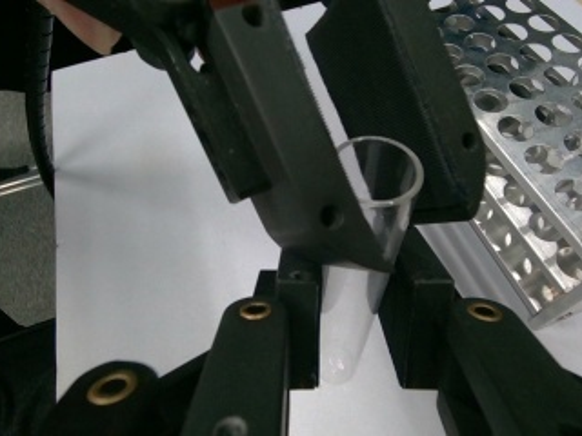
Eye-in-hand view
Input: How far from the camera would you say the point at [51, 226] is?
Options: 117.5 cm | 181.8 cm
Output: 117.5 cm
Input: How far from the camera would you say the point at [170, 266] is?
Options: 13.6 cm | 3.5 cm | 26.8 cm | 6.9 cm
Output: 26.8 cm
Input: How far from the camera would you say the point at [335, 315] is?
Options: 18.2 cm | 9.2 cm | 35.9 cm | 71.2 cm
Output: 9.2 cm
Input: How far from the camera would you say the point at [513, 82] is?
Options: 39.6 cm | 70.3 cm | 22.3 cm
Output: 22.3 cm
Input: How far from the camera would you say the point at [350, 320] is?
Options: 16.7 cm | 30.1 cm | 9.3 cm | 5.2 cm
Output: 9.3 cm
